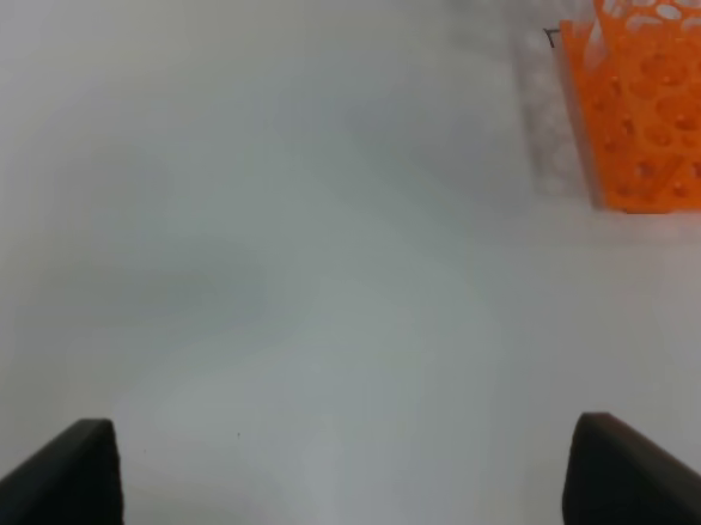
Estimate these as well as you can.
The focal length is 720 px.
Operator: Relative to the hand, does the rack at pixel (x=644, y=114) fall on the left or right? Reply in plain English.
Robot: To bring the tool in line with the rack at pixel (x=644, y=114), nudge it right.
